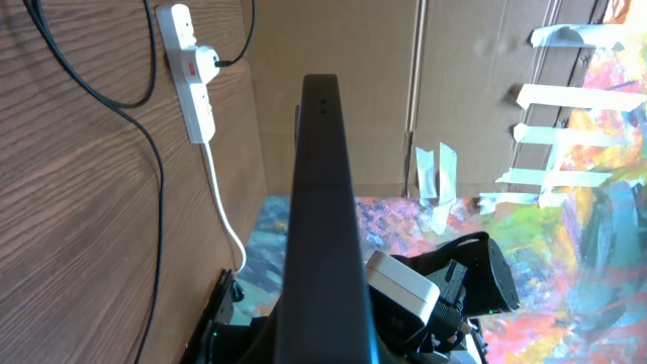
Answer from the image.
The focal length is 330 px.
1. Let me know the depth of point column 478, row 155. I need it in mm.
Approximately 949 millimeters.
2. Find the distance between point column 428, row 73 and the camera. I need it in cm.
Roughly 85.4 centimeters.
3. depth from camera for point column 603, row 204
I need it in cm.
That's 101.5 centimeters.
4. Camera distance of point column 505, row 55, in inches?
32.5 inches or so.
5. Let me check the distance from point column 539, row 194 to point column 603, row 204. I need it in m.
About 0.211 meters, straight-line.
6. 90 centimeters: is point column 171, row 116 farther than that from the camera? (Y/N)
N
